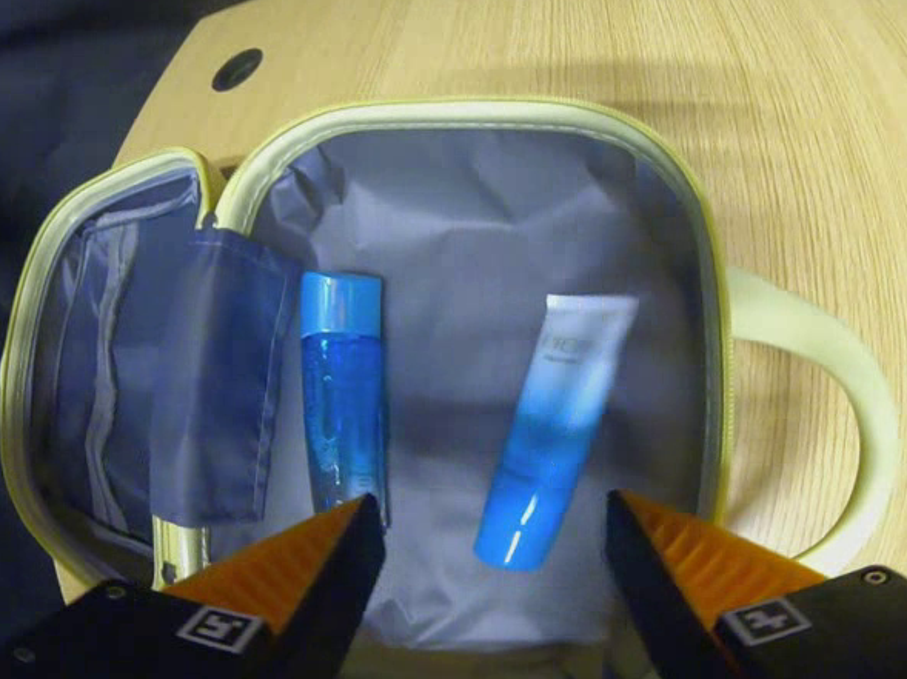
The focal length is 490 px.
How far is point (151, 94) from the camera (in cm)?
41.5
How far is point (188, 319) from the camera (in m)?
0.197
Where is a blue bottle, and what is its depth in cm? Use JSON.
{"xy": [341, 387], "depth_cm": 21.5}
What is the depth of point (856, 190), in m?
0.214
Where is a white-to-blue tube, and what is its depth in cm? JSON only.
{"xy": [556, 430], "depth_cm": 19.2}
